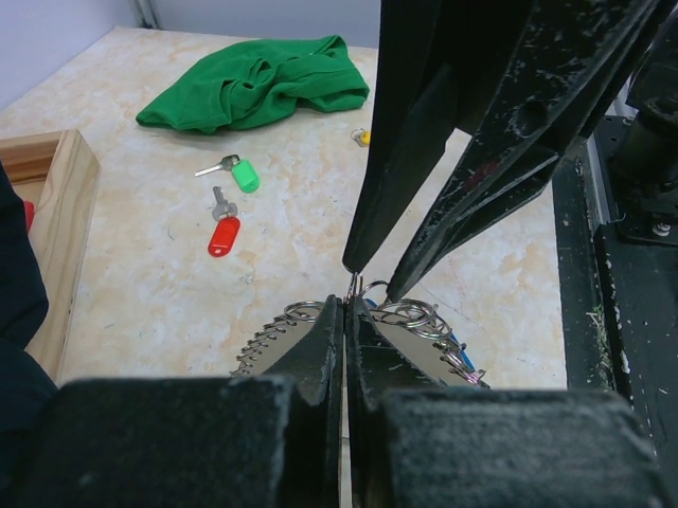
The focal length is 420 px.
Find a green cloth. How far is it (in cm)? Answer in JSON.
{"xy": [248, 85], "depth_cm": 48.1}
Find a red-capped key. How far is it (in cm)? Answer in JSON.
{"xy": [227, 230], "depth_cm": 40.1}
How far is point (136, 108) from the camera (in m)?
0.546
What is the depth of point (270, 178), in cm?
45.0
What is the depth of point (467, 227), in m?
0.155
